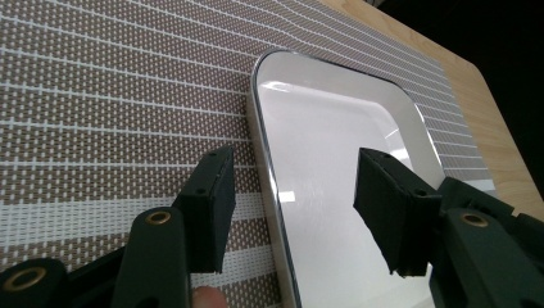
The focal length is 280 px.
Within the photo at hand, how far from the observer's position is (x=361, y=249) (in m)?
0.15

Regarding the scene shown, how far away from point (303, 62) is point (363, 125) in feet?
0.21

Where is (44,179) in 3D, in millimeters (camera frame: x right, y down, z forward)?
(-69, 7, 83)

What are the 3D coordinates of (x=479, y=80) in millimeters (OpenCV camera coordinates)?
(311, -111, 415)

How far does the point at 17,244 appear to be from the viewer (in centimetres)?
7.5

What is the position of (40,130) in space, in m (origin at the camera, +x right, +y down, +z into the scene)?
(-0.073, -0.008, 0.087)

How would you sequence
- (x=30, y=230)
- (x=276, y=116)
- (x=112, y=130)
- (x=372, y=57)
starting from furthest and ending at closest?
1. (x=372, y=57)
2. (x=276, y=116)
3. (x=112, y=130)
4. (x=30, y=230)

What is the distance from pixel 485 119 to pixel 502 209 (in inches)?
10.15

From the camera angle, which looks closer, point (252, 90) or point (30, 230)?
point (30, 230)

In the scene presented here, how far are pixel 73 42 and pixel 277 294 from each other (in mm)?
124

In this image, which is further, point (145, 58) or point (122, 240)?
point (145, 58)

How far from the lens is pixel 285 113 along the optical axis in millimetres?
152

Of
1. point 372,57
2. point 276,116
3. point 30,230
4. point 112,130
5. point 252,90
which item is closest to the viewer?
point 30,230

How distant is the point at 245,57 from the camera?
5.92 inches

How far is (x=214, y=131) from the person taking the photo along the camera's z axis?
0.12 metres

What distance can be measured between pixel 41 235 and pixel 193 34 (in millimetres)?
103

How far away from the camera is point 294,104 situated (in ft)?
0.52

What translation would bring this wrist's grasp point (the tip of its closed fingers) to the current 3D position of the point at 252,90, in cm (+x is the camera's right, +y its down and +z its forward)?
(-1.8, -3.6, 0.9)

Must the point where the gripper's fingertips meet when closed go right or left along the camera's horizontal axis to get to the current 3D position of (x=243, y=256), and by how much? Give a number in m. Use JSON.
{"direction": "left", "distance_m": 0.021}

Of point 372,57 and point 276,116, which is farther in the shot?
point 372,57

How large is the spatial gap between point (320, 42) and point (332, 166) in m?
0.10

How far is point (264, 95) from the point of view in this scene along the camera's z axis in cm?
14.8

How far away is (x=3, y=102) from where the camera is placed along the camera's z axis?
8.4 centimetres

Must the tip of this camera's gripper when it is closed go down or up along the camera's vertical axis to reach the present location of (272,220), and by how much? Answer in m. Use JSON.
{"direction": "down", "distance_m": 0.018}

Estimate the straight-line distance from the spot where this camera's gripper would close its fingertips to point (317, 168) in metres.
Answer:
0.04

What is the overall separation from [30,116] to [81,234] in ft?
0.13

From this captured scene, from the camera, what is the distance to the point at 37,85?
9.1cm
